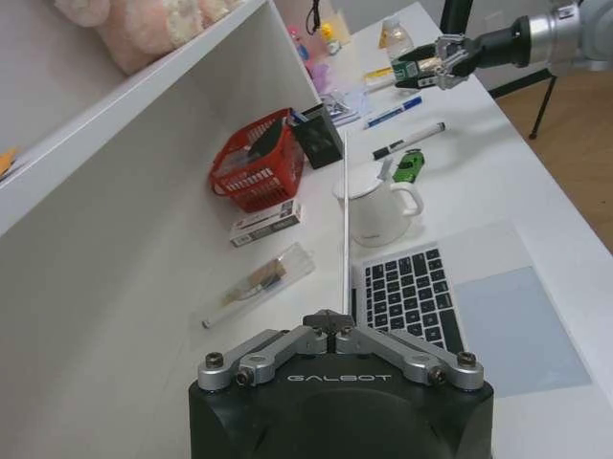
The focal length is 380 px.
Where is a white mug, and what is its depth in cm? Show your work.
Pixel: (381, 212)
Opposite edges: (348, 205), (422, 202)
Size in pixels = sqrt((422 - 348)^2 + (205 - 202)^2) = 74 px
Actual size ≈ 10.0 cm
Distance = focal length * actual size / size in pixels = 380 * 10.0 / 74 = 51.4 cm
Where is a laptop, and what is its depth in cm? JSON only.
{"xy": [466, 291], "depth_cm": 41.5}
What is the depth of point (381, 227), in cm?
52.9
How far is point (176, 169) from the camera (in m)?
0.722
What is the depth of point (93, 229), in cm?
51.6
